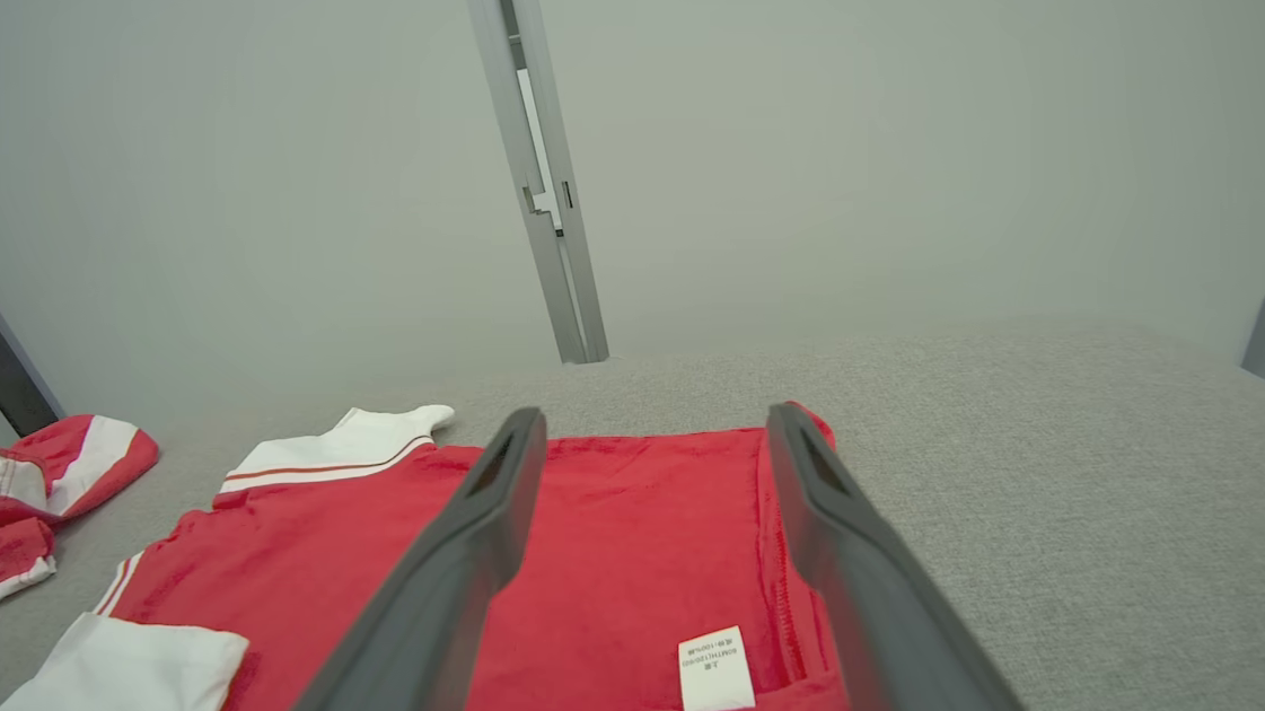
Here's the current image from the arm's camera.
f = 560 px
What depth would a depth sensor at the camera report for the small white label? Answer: 218 mm
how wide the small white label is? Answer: 26 mm
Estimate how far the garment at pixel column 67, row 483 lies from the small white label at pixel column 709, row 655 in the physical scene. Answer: 539 mm
